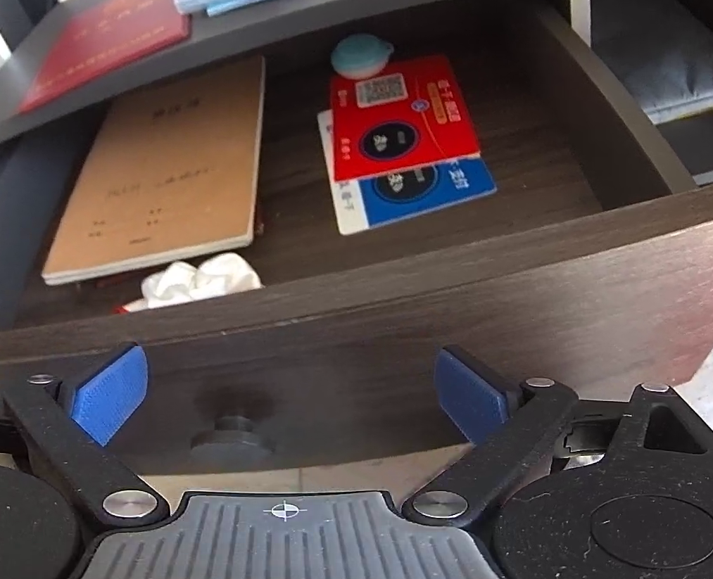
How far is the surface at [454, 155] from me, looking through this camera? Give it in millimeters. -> About 404 mm
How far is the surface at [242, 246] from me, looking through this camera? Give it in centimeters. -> About 40.1 cm
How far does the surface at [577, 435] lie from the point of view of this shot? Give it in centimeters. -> About 8.8 cm
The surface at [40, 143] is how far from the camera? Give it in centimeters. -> About 46.9 cm
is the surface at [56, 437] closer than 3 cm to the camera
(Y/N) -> N
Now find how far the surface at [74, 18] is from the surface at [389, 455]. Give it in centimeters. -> About 52.9 cm
